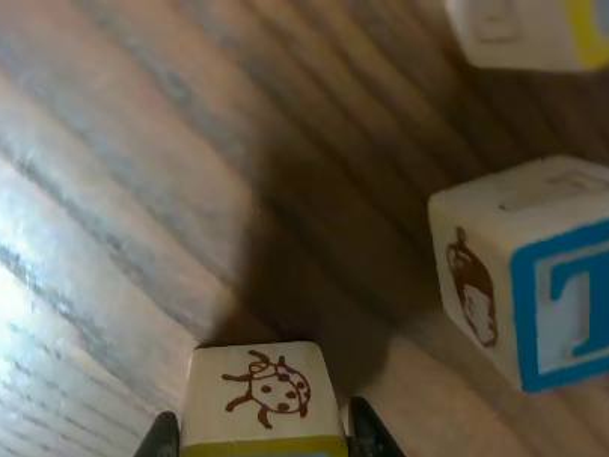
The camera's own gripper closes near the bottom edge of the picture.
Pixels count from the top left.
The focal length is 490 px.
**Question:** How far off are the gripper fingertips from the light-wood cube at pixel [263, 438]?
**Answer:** Around 14 millimetres.

